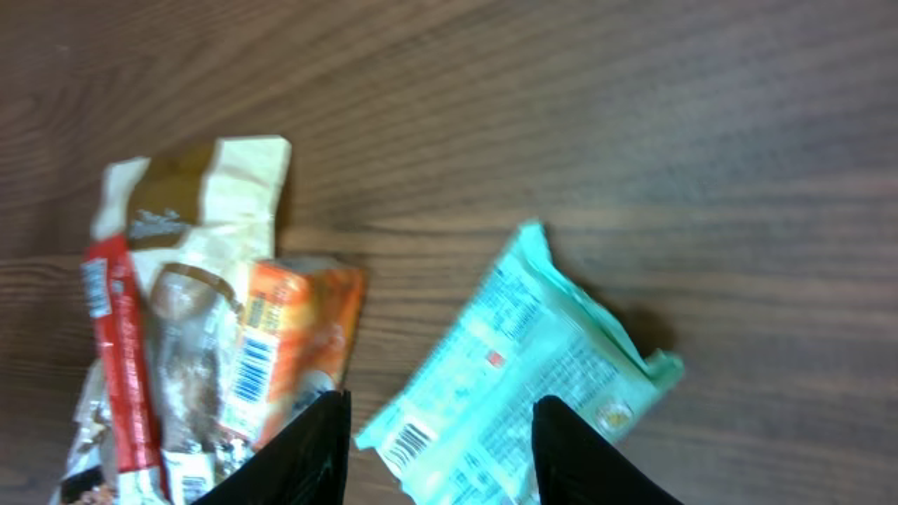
<question>Which direction would be a mistaken instruction for sliding from the red stick pack near column 107, row 268 over to the packet near column 300, row 314 in this image, right or left?</question>
<answer>Left.</answer>
<question>Which way should the red stick pack near column 107, row 268 be pushed to move it toward the nearest side edge of the photo, right or left?</question>
<answer>Left.</answer>
